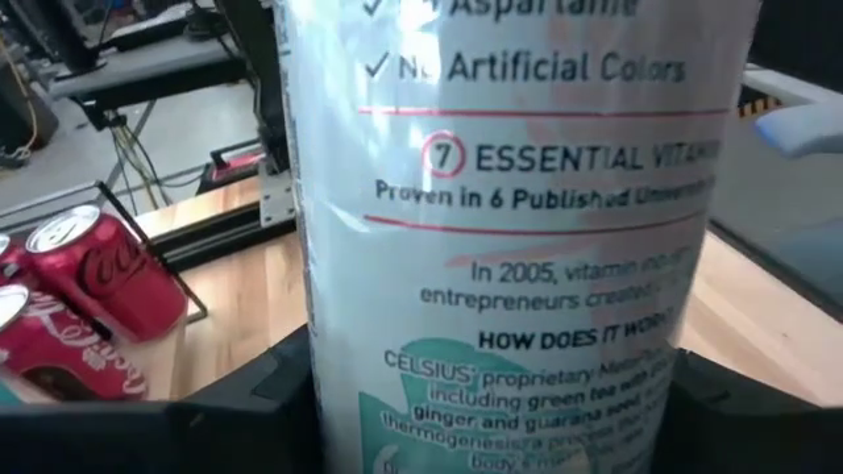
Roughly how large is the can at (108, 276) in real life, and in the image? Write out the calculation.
True size ≈ 12.9 cm
Opposite edges: (51, 220), (165, 333)
Size in the image = √((165 − 51)² + (333 − 220)²) = 161 px
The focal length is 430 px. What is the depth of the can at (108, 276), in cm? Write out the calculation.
Depth = focal length × true size ÷ size in the image = 430 × 12.9 ÷ 161 = 34.5 cm
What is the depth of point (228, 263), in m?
0.531
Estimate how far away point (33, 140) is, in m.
3.286
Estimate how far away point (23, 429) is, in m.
0.034
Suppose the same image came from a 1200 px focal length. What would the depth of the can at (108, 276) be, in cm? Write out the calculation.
Depth = focal length × true size ÷ size in the image = 1200 × 12.9 ÷ 161 = 96.1 cm
